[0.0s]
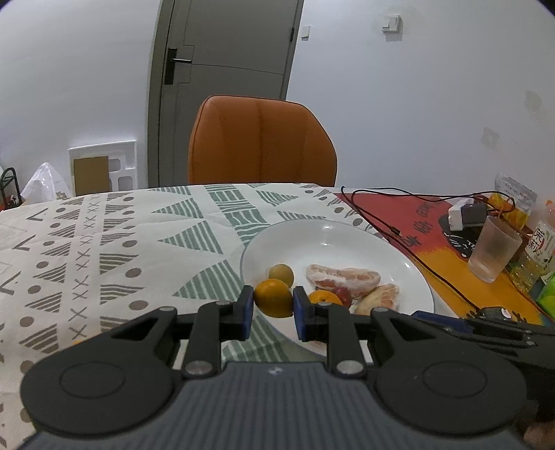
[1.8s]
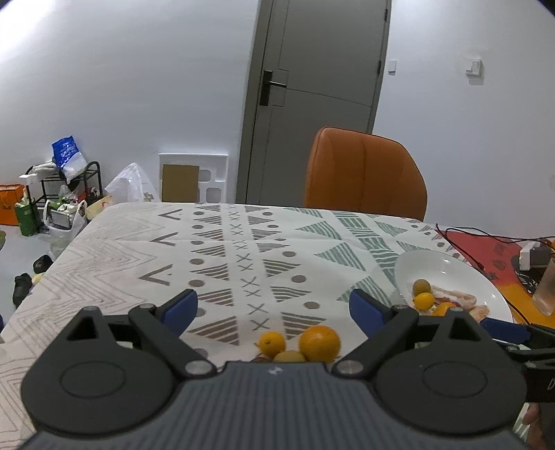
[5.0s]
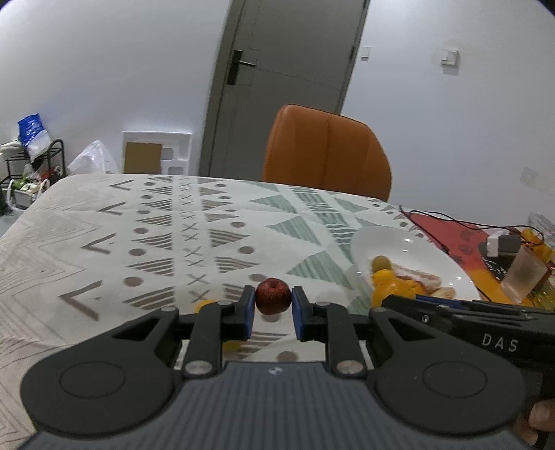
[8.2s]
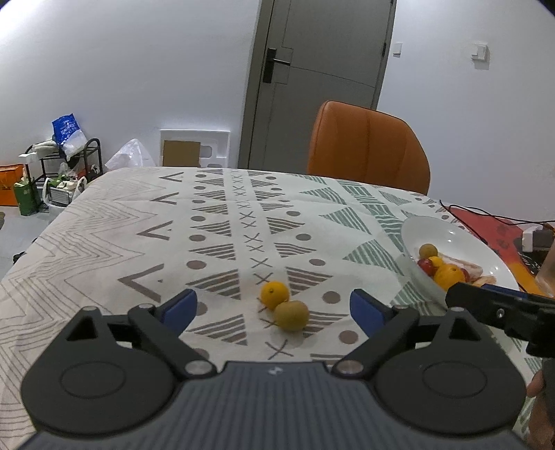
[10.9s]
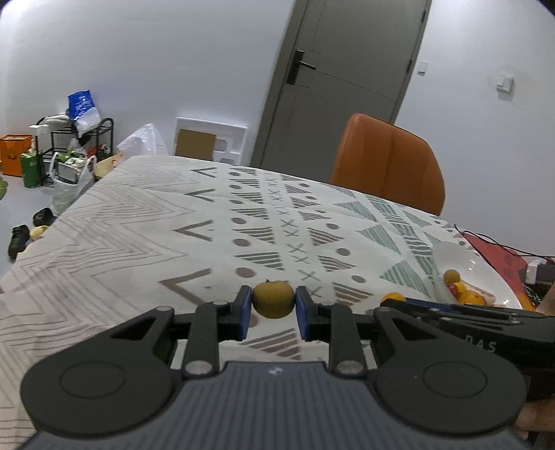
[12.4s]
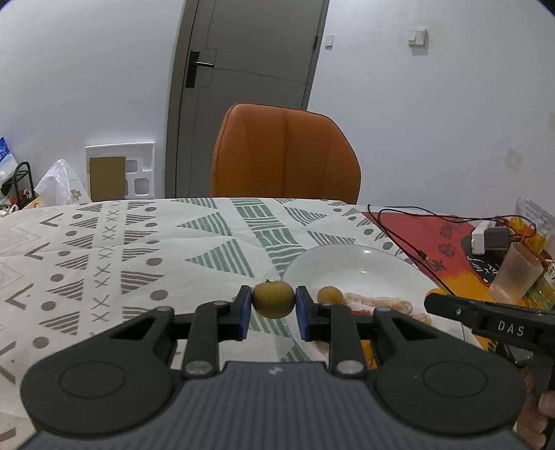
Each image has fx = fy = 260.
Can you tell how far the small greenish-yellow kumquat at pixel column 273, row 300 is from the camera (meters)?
0.133 metres
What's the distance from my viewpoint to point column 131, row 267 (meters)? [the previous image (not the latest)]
0.202 metres
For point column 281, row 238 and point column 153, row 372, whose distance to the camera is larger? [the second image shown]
point column 281, row 238
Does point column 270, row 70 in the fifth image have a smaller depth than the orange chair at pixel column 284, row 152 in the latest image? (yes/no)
no
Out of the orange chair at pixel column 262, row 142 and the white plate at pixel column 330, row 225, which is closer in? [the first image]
the white plate
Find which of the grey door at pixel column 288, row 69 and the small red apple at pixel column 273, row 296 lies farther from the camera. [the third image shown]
the grey door
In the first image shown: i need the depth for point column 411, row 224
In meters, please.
0.488 metres
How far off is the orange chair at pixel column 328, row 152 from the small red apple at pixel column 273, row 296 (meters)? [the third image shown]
0.734 metres
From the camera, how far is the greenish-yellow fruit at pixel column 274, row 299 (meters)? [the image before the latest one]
0.133 metres
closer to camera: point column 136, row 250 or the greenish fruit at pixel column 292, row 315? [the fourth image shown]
the greenish fruit at pixel column 292, row 315
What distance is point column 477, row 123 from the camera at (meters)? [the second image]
0.761 metres
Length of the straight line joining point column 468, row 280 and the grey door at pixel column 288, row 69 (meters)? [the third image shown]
1.564 metres
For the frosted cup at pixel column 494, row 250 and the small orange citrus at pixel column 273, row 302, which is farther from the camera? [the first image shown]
the frosted cup
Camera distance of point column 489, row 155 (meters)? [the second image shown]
0.730 metres
